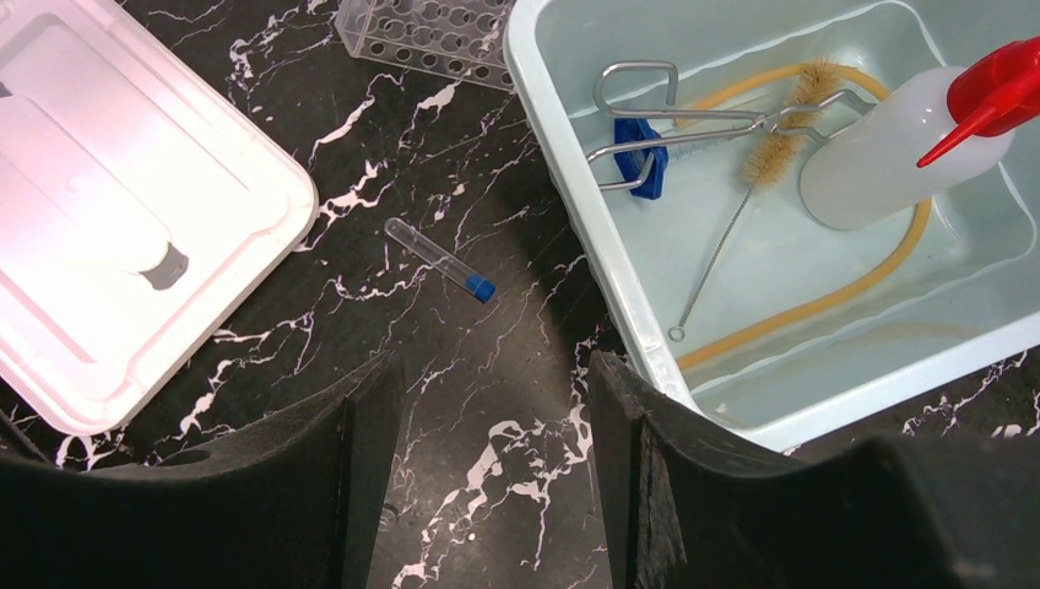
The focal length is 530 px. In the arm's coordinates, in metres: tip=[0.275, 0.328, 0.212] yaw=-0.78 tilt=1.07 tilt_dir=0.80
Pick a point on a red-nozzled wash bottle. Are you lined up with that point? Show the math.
Red-nozzled wash bottle: at (969, 123)
Going straight down, the gripper lands at: (513, 386)
Gap right in the picture ~ 0.195 m
Gap up in the picture ~ 0.100 m
Picture right, in the arm's axes = (cos(yaw), sin(yaw)) = (cos(-0.78), sin(-0.78)) = (0.711, -0.703)
Picture up, in the arm's axes = (-sin(yaw), cos(yaw)) = (0.703, 0.711)
Move = gap right * picture right + gap up * picture up = 0.195 * (0.711, -0.703) + 0.100 * (0.703, 0.711) = (0.209, -0.066) m
Target = tip + move = (0.275, 0.328) + (0.209, -0.066) = (0.484, 0.262) m
Distance to move = sqrt(0.209**2 + (-0.066)**2) = 0.219 m
Lined up (within 0.02 m)? 0.219 >= 0.02, so no
